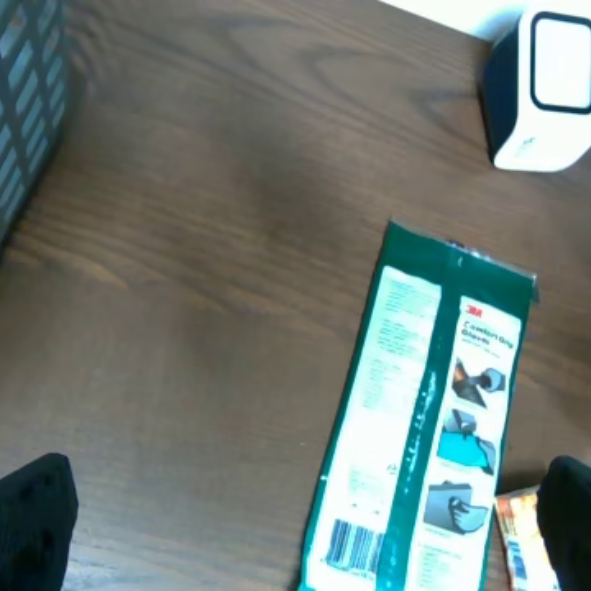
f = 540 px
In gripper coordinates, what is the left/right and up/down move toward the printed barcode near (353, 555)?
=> The gripper should go 33 mm right and 245 mm down.
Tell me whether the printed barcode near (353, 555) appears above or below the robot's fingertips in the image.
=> The printed barcode near (353, 555) appears below the robot's fingertips in the image.
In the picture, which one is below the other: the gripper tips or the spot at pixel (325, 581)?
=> In the picture, the spot at pixel (325, 581) is below the gripper tips.
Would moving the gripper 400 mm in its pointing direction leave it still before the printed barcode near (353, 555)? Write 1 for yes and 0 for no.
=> 0
